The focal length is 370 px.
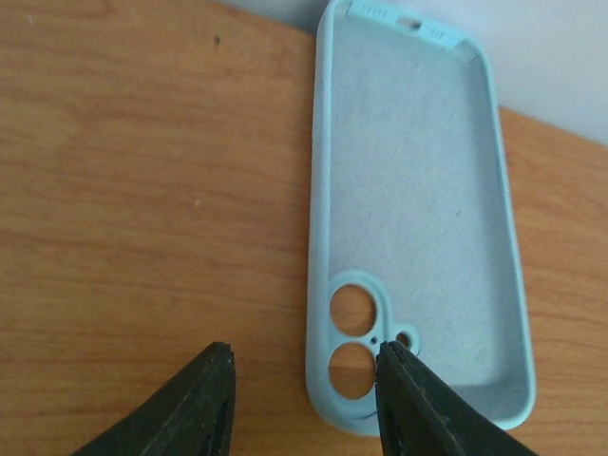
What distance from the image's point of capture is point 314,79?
0.14 metres

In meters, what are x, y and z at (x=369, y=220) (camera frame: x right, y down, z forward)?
(0.023, -0.003, 0.123)

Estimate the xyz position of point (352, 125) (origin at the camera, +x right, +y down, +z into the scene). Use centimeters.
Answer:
(1.8, -3.6, 13.1)

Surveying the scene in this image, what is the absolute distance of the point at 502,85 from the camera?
177 mm

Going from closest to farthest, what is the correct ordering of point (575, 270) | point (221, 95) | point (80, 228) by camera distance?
1. point (80, 228)
2. point (221, 95)
3. point (575, 270)

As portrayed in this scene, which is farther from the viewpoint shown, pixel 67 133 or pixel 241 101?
pixel 241 101

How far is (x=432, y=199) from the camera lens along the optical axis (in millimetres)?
134

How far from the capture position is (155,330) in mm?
98

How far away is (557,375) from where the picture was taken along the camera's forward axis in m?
0.14

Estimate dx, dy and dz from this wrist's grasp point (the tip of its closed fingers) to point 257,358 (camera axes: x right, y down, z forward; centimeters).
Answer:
(-1.3, 0.1, 0.9)

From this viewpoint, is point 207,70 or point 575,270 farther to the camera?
point 575,270

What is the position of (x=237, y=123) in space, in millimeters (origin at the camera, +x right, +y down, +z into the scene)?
(-21, -36, 124)

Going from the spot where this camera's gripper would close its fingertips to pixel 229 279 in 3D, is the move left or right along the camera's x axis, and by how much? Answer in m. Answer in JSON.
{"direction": "left", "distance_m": 0.022}

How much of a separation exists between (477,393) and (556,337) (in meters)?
0.05

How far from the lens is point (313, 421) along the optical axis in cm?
10.4

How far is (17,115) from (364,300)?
4.52 inches

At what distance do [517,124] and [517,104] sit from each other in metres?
0.02

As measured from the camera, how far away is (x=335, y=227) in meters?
0.12

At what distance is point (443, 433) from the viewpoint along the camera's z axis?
54 mm

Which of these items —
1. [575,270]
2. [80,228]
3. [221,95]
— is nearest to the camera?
[80,228]

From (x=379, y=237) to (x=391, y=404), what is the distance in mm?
56

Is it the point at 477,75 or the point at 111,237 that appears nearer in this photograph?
the point at 111,237

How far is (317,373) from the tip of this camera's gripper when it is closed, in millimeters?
10

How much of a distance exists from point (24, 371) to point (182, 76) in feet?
0.31

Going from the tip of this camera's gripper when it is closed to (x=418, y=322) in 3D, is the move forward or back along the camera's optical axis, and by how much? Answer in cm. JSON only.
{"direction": "forward", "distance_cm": 2.4}

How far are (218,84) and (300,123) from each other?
3.1cm

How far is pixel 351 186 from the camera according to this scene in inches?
4.91
